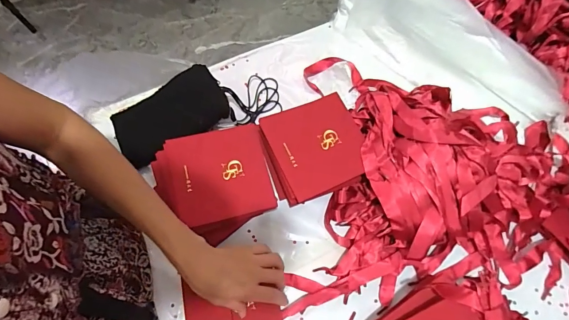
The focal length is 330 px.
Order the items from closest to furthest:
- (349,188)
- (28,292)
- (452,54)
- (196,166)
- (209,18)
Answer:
(28,292), (196,166), (349,188), (452,54), (209,18)

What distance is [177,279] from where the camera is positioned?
0.50 metres

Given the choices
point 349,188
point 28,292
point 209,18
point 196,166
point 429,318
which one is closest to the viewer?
point 28,292

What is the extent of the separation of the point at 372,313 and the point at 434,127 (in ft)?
0.94

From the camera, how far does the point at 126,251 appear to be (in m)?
0.45

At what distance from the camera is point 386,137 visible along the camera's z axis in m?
0.51

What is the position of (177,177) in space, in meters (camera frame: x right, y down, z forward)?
(-0.157, 0.026, 0.481)

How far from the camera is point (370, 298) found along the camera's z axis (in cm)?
49.7

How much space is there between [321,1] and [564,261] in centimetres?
147.2

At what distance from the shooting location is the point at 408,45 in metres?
0.61

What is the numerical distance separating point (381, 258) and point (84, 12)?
6.152 feet

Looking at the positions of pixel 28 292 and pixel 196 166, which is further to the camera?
pixel 196 166

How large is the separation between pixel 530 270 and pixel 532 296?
0.124ft

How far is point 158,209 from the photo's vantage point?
406 mm

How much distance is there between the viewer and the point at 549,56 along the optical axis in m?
0.59

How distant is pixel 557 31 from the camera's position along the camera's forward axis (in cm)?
58.1

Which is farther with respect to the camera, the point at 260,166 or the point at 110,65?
the point at 110,65

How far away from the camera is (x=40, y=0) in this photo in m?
1.69

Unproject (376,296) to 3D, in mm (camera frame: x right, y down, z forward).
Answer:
(139, 205, 500)

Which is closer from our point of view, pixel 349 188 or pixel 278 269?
pixel 278 269

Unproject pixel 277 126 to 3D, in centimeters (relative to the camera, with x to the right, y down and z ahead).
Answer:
(-1.1, -5.1, 51.6)

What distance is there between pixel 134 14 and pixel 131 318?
1.65 metres

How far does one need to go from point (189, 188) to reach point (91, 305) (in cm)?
18.3
